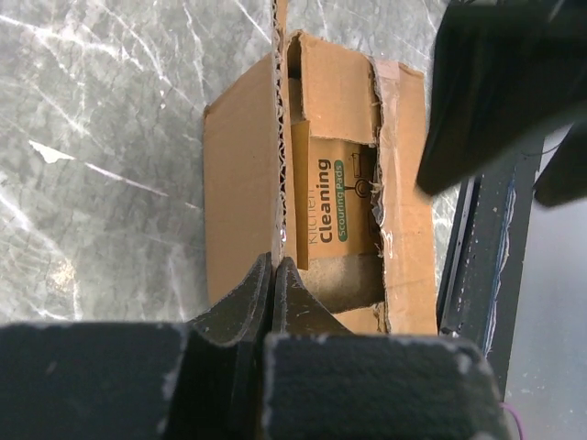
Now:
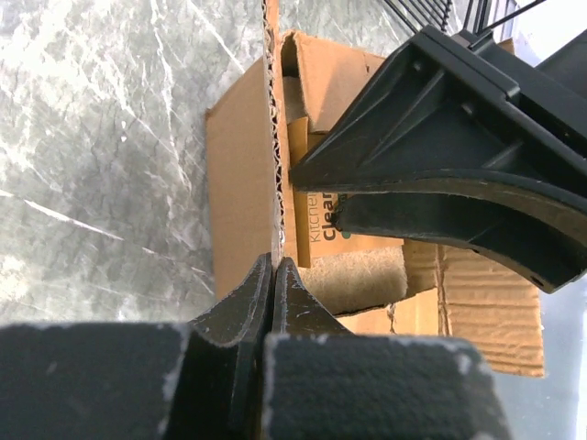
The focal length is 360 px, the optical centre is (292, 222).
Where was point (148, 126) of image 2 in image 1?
[183, 94]
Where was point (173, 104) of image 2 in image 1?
[204, 73]
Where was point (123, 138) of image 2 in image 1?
[162, 106]
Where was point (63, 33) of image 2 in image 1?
[106, 14]
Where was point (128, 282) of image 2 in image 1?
[175, 234]
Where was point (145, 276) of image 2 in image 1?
[189, 228]
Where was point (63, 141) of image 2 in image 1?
[112, 111]
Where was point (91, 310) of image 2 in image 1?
[145, 257]
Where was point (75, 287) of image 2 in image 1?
[131, 237]
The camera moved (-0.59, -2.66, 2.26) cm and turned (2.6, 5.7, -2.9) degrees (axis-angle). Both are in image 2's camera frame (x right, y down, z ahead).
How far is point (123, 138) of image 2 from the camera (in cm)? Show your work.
Match in image 1: (162, 106)
Lens distortion: small
With the camera's turn undone = (162, 106) rotated by (-2.6, -5.7, 2.9) degrees = (128, 112)
Parallax in y = 112 − 138 = -26 px
Pixels from centre = 112 − 222 = -110 px
Depth = (focal length × move down − pixels from centre × move ahead) ÷ parallax = (360 × (-2.66) − (-110) × 2.26) ÷ (-26) = (-957.6 − (-248.6)) ÷ (-26) = -709 ÷ (-26) = 27.3 cm
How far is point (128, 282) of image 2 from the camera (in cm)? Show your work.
Match in image 1: (175, 234)
Lens distortion: small
With the camera's turn undone = (175, 234) rotated by (-2.6, -5.7, 2.9) degrees = (133, 244)
Parallax in y = 244 − 282 = -38 px
Pixels from centre = 244 − 222 = 22 px
Depth = (focal length × move down − pixels from centre × move ahead) ÷ parallax = (360 × (-2.66) − 22 × 2.26) ÷ (-38) = (-957.6 − 49.72) ÷ (-38) = -1007.32 ÷ (-38) = 26.5 cm
